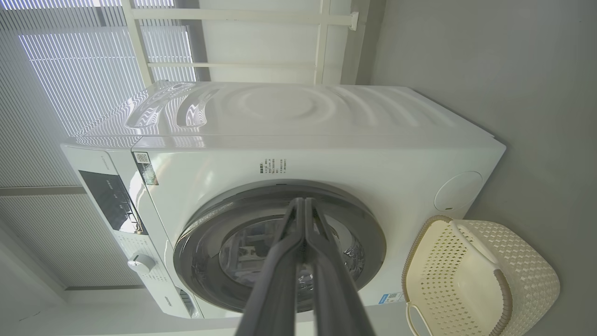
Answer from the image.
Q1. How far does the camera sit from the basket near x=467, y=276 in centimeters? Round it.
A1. 57 cm

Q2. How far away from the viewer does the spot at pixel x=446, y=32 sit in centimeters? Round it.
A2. 62 cm

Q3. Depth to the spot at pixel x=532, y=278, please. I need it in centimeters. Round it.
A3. 35 cm

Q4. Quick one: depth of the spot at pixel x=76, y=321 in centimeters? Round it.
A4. 186 cm

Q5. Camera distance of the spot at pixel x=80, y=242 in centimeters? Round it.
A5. 185 cm

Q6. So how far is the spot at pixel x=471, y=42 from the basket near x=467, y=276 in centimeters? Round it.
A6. 59 cm

